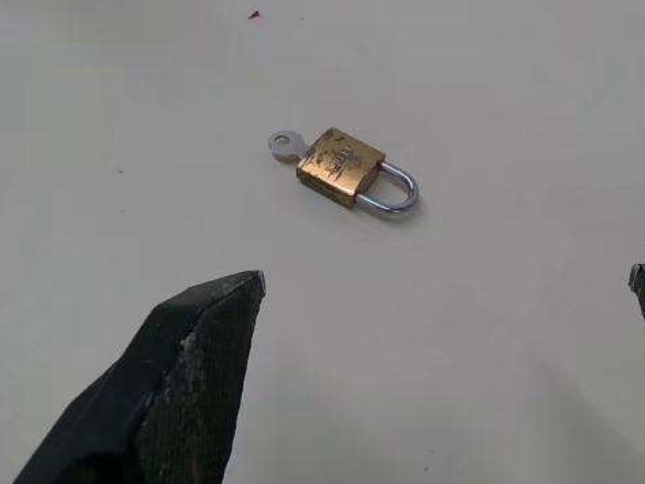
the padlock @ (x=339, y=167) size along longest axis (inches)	2.4
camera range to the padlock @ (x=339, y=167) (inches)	7.5
